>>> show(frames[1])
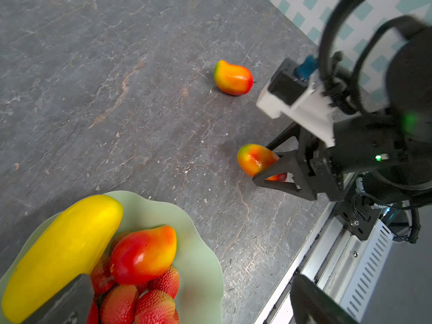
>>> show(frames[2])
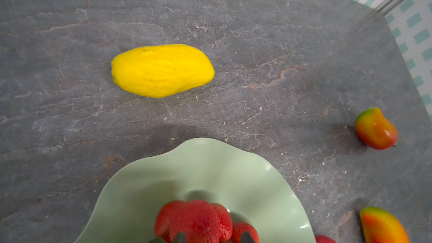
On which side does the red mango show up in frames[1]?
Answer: Left
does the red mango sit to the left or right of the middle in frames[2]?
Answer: Right
